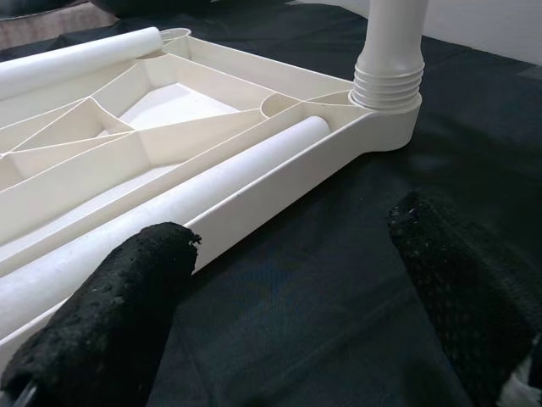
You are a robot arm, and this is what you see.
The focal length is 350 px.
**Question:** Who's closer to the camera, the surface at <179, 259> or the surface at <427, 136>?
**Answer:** The surface at <179, 259> is nearer the lens.

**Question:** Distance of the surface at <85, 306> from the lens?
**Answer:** The surface at <85, 306> sits about 60 mm away.

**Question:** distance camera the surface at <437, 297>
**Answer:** The surface at <437, 297> sits about 76 mm away.

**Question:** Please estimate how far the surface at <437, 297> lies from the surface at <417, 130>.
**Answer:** 215 mm

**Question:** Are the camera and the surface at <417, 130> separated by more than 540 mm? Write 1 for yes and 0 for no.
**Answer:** 0

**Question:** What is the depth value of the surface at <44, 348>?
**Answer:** Roughly 55 mm.

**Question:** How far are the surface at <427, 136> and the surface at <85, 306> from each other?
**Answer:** About 255 mm apart.

